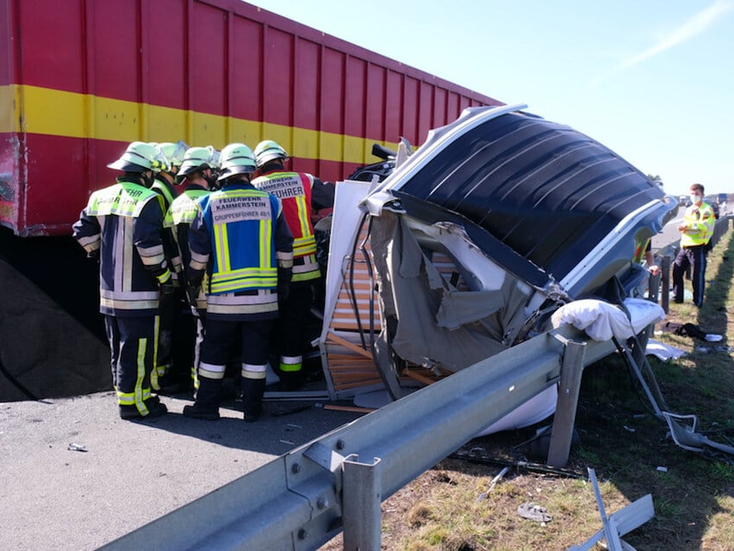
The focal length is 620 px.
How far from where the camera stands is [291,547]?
1310 millimetres

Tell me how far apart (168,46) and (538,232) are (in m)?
3.43

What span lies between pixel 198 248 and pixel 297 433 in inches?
49.1

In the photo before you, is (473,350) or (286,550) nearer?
(286,550)

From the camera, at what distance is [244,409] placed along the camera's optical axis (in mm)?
3755

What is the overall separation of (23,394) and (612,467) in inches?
136

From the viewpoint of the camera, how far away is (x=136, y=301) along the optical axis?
378cm

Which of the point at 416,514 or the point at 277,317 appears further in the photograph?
the point at 277,317

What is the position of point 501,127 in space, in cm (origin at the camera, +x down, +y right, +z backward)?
(-96, 87, -402)

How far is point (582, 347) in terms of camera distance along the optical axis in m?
2.67

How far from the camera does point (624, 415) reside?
394cm

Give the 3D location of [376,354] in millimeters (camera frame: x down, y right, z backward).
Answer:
(440, 53, -3474)

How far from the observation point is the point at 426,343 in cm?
324

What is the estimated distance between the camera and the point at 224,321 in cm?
374

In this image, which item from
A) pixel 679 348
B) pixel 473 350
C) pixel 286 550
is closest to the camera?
pixel 286 550

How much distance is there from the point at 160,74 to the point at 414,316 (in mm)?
3237

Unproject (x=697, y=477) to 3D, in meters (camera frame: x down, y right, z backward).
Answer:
(0.99, 1.61, -3.06)

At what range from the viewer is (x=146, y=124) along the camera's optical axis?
4.96m

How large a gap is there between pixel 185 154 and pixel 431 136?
71.8 inches

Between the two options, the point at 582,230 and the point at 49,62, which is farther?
the point at 49,62

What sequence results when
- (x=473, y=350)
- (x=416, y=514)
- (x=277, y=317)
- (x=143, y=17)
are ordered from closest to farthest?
(x=416, y=514), (x=473, y=350), (x=277, y=317), (x=143, y=17)

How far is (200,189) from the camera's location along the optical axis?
422 cm

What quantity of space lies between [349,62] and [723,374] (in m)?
4.88
